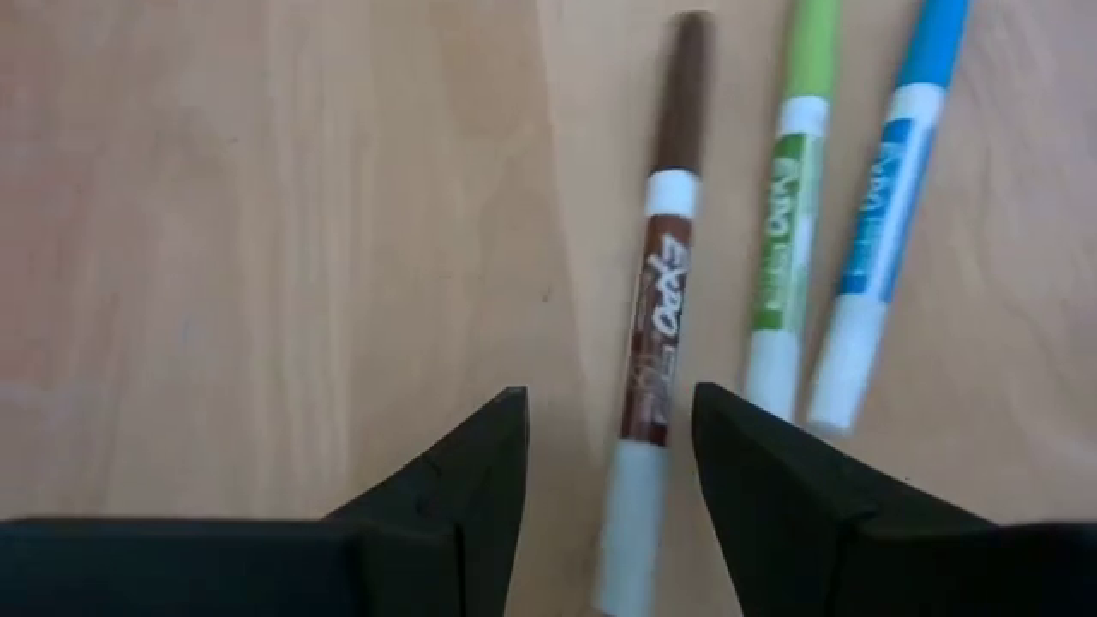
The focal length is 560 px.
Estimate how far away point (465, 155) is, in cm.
13.4
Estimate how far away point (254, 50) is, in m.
0.141
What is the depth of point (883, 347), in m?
0.124
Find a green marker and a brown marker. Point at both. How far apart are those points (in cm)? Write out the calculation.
Green marker: at (787, 257), depth ≈ 12.3 cm
Brown marker: at (653, 359), depth ≈ 11.5 cm
Gap across the image ≈ 3.8 cm
Depth gap = 12.3 − 11.5 = 0.8 cm
Total distance = √(gap across the image² + depth gap²) = √(3.8² + 0.8²) = 3.9 cm
